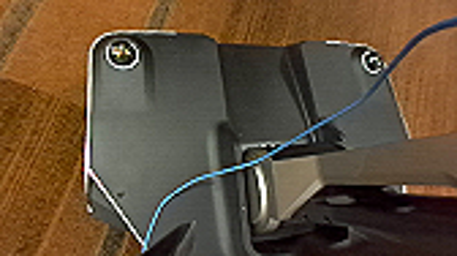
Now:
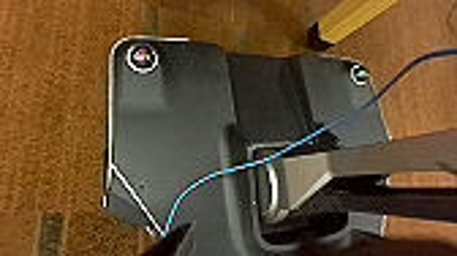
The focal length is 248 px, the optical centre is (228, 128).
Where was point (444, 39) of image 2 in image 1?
out of view
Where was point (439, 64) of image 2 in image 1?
out of view
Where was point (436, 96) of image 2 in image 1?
out of view
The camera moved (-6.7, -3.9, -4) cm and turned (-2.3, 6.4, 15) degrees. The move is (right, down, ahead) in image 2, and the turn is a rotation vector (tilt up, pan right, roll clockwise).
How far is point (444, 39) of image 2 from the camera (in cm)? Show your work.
In image 1: out of view, so can't triangulate
Estimated depth ≈ 133.1 cm
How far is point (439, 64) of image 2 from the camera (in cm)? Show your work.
In image 1: out of view, so can't triangulate
Estimated depth ≈ 126.3 cm
